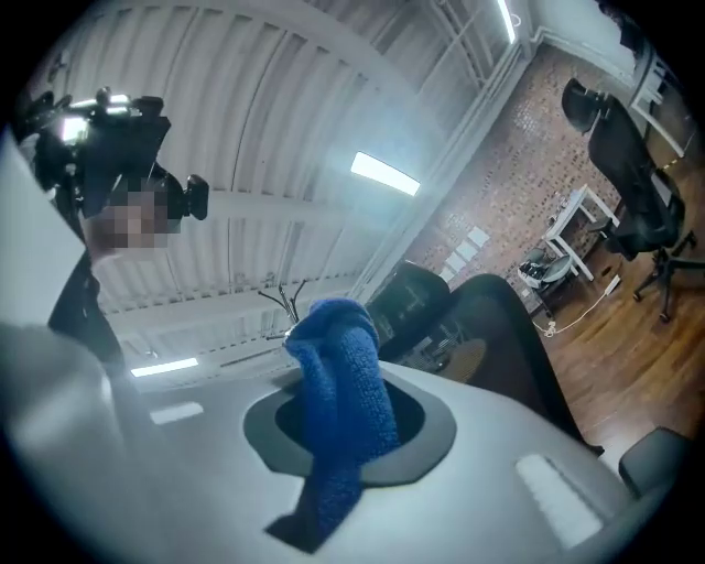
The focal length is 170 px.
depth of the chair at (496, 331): 27.0 cm
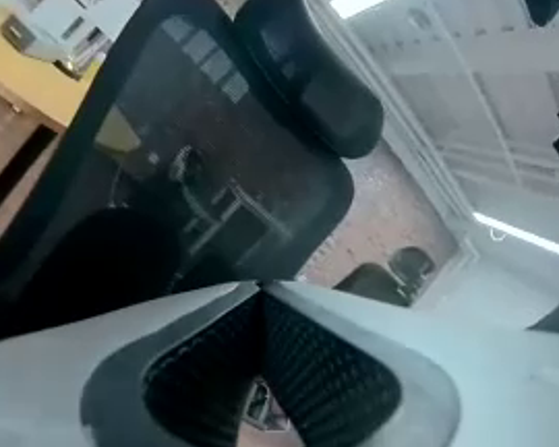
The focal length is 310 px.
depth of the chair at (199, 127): 39.6 cm
